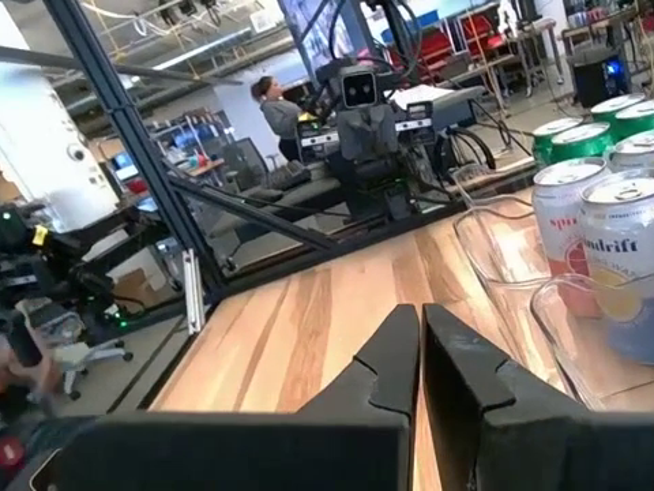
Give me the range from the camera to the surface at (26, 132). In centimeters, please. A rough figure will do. Roughly 391cm from the viewpoint.
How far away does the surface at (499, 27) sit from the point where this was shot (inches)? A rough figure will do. Somewhere near 184in.
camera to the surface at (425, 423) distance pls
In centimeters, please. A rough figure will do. I'd estimate 33cm.
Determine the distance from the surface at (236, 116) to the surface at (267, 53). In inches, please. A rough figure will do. About 28in, straight-line.
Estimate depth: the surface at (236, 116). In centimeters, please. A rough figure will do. The camera is 477cm from the surface at (236, 116).
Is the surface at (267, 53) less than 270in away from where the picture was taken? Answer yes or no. yes
